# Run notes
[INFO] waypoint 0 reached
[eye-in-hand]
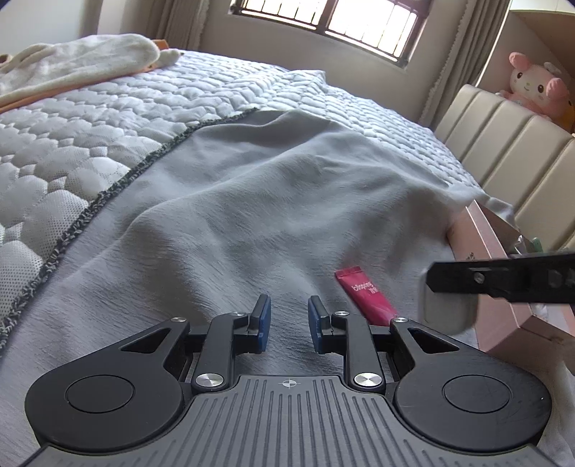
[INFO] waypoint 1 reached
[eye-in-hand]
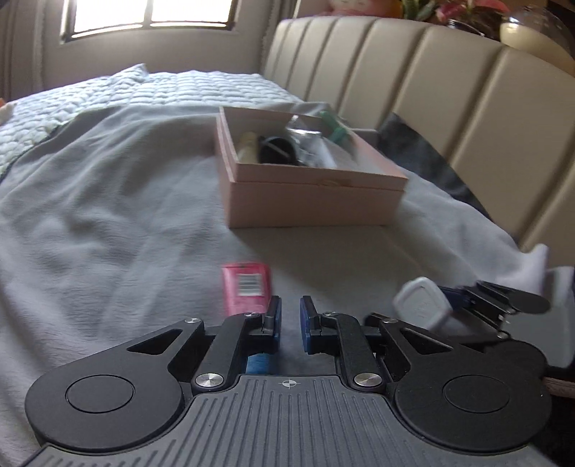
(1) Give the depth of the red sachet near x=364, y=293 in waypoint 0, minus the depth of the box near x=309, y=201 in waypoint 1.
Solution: -6.2 cm
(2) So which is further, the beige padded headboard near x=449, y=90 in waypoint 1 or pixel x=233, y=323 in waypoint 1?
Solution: The beige padded headboard near x=449, y=90 in waypoint 1
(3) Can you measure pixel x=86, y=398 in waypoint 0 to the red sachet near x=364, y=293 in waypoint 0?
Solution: 19.5 cm
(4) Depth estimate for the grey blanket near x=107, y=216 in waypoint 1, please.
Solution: 23.3 cm
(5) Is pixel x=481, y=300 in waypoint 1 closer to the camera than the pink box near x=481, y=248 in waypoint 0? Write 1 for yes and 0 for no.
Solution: 1
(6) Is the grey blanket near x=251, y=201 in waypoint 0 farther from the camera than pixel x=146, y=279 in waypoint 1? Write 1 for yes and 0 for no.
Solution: 1
